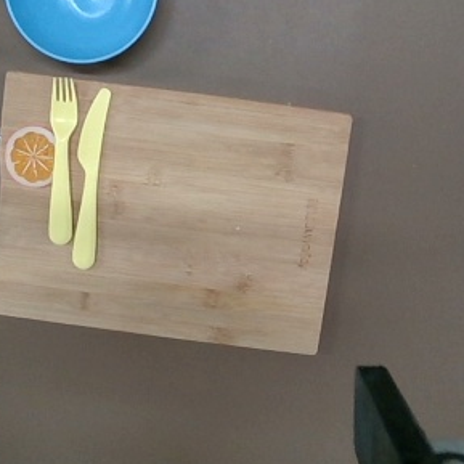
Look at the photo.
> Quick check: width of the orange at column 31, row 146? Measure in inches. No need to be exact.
Roughly 2 inches
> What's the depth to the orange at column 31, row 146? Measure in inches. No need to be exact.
Roughly 23 inches
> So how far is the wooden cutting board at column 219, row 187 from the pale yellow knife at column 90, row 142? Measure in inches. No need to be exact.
Roughly 5 inches
